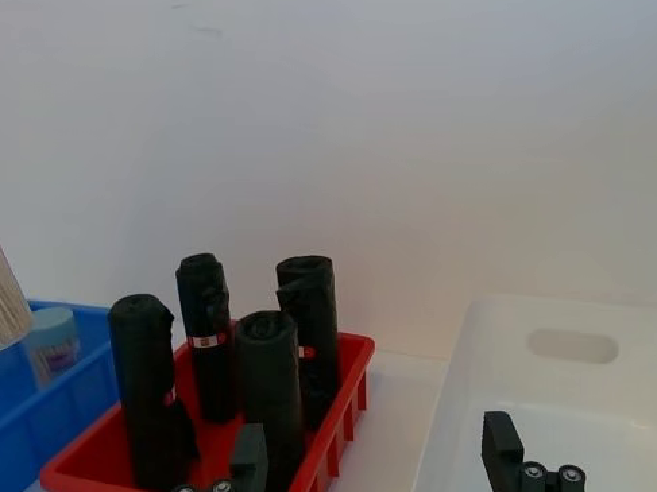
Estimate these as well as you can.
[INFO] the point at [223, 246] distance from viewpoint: 64.6 cm
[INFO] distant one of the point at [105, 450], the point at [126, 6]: The point at [126, 6]
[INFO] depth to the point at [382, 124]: 53.3 cm
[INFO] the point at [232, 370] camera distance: 49.6 cm
